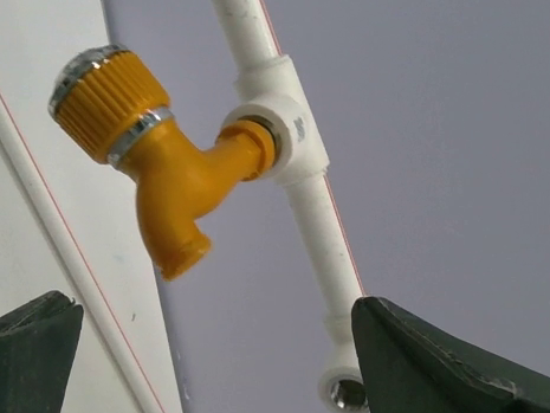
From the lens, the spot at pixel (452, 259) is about 0.616m away.
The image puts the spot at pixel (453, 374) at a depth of 0.088m.
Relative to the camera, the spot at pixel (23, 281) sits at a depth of 0.532m.
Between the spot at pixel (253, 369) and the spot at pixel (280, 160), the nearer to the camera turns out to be the spot at pixel (280, 160).
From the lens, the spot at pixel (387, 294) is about 0.640m away.
